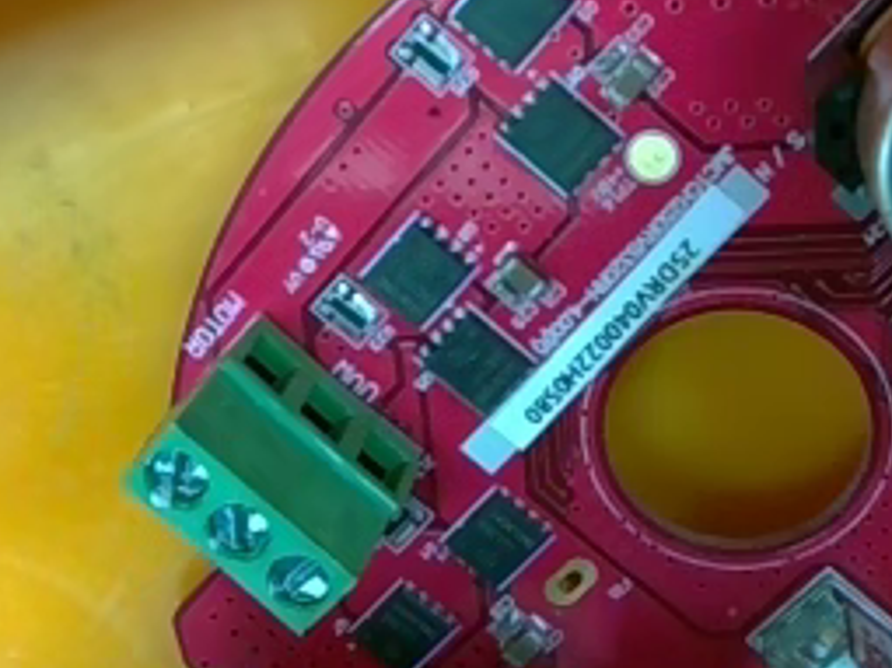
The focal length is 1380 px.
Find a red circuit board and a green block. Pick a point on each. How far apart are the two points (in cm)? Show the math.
Red circuit board: at (736, 26), depth ≈ 9.1 cm
Green block: at (281, 477), depth ≈ 9.1 cm
Difference across the image ≈ 4.2 cm
Depth difference = 9.1 - 9.1 = 0.0 cm
Distance = sqrt(difference across the image^2 + depth difference^2) = sqrt(4.2^2 + 0.0^2) = 4.2 cm
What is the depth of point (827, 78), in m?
0.09
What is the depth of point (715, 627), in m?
0.10
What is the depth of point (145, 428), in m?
0.10
